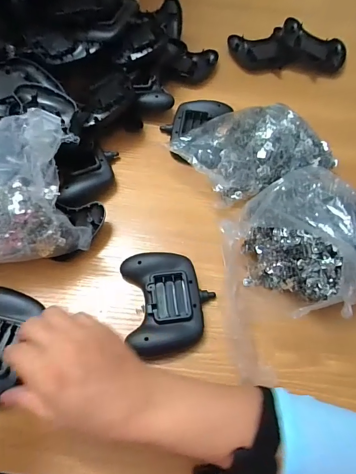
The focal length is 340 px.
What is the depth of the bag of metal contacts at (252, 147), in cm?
47.5
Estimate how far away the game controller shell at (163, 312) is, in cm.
39.4
